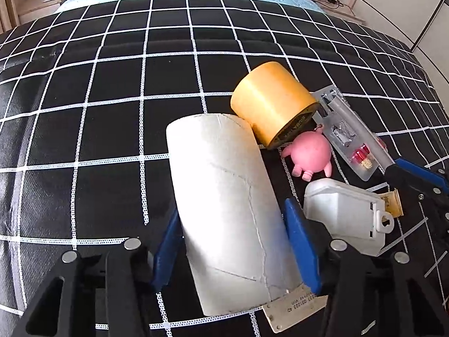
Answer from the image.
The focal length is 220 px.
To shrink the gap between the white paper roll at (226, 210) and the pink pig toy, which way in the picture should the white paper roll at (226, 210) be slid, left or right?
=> Right.
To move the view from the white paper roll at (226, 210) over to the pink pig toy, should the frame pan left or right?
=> Right.
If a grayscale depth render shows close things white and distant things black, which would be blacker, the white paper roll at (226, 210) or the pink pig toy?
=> The pink pig toy.
